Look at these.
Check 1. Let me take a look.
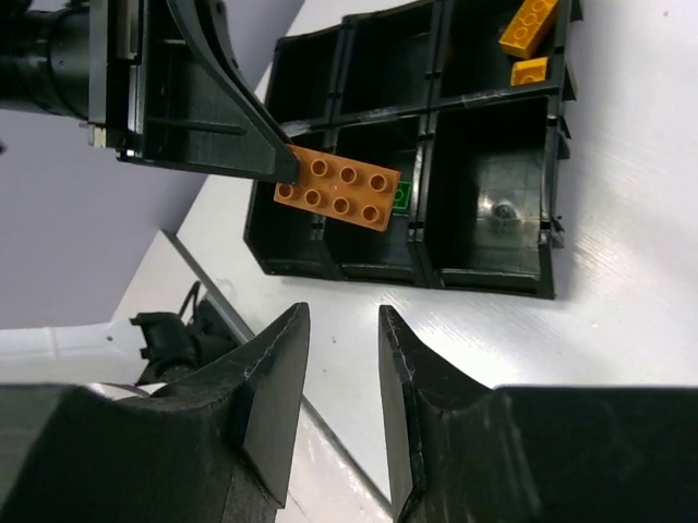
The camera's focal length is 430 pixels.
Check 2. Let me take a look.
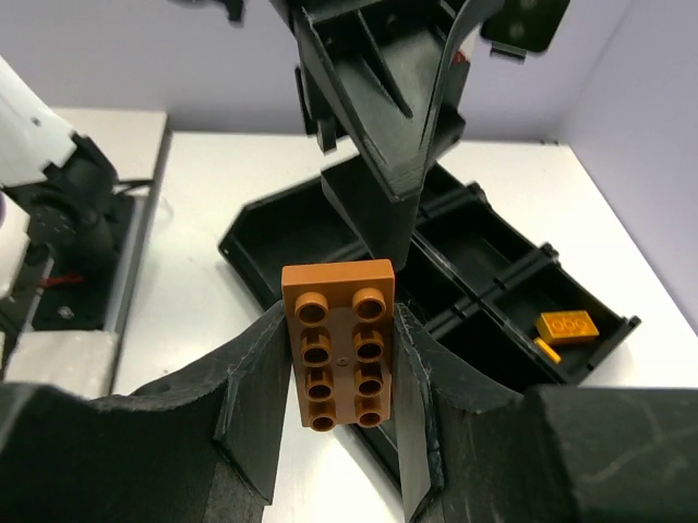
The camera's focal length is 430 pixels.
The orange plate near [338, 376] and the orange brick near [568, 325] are 45.0 centimetres apart.
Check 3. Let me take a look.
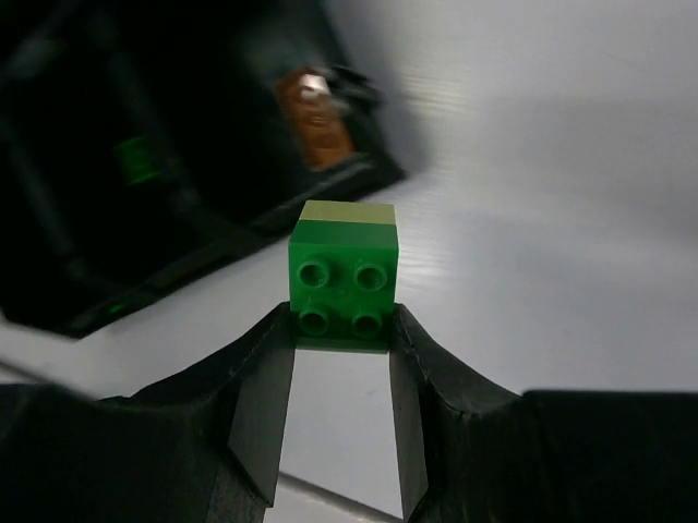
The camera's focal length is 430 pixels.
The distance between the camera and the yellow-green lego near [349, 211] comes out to 14.9 centimetres.
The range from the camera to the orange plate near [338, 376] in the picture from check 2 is 14.2 centimetres.
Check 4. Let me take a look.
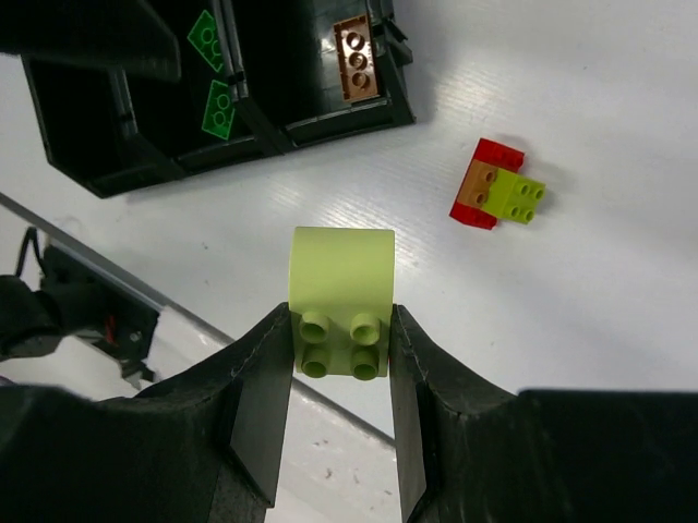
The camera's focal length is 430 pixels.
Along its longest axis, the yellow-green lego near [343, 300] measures 4.8 centimetres.
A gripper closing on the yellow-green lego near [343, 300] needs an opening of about 3.1 centimetres.
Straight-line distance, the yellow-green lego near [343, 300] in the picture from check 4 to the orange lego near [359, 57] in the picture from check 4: 28.6 centimetres.
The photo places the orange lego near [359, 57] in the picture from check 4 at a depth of 35.2 centimetres.
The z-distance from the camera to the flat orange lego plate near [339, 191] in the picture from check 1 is 22.3 centimetres.
